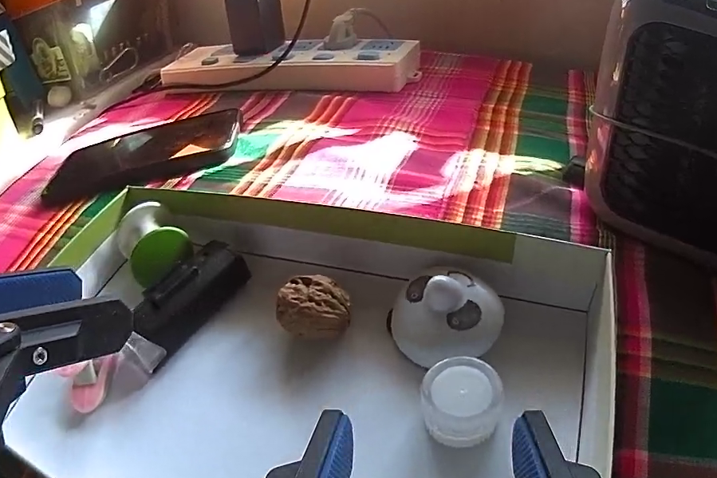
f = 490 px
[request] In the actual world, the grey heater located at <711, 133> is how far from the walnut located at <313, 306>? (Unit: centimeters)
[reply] I get 18.0 centimeters.
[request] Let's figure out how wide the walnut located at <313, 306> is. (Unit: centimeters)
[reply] 2.9 centimeters
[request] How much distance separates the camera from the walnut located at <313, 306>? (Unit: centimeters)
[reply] 17.7 centimeters.
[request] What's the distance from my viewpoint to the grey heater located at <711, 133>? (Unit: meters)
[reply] Depth: 0.177 meters.
